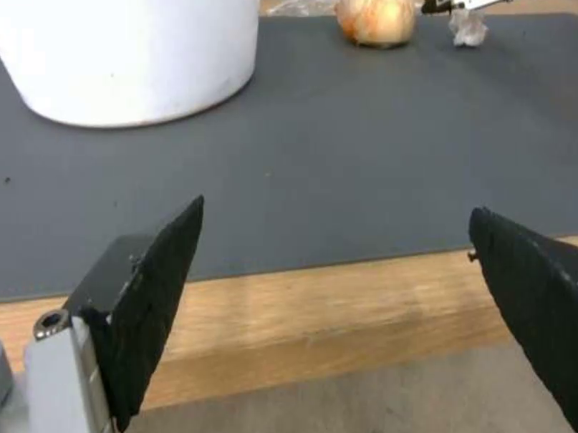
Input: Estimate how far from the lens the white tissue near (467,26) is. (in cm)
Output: 39 cm
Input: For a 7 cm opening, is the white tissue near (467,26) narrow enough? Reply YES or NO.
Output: YES
